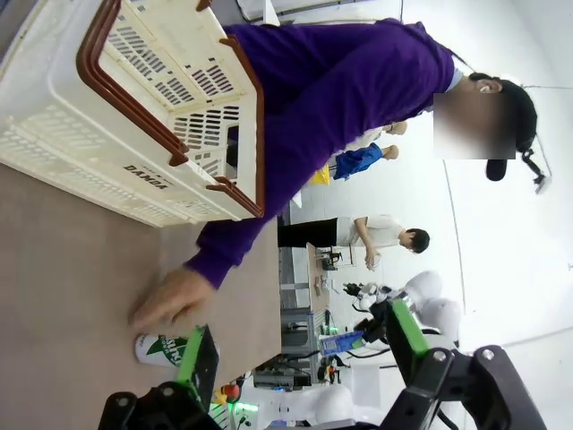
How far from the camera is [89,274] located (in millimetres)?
335

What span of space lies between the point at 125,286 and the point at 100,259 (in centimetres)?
5.8

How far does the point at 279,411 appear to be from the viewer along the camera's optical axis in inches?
34.28

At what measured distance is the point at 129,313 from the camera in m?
0.393

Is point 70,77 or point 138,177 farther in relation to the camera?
point 138,177

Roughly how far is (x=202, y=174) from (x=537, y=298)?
12.573ft

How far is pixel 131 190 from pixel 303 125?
31.5cm

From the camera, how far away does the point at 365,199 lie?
11.328 feet

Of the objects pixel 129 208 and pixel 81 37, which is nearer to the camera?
pixel 81 37

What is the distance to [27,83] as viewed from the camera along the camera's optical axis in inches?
6.25

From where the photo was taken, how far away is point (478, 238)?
9.797ft

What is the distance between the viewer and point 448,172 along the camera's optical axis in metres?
3.146

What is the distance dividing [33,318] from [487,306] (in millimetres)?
3686

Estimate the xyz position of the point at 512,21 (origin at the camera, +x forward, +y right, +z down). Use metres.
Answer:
(2.909, 3.082, -2.660)

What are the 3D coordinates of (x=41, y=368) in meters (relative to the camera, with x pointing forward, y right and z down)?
(0.236, -0.239, 0.146)

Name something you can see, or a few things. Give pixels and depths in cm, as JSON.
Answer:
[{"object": "green can", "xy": [162, 349], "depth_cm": 39.2}, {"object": "basket", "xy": [134, 117], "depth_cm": 19.9}]

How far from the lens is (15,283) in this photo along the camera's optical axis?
229 mm

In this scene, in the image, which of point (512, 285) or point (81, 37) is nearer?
point (81, 37)
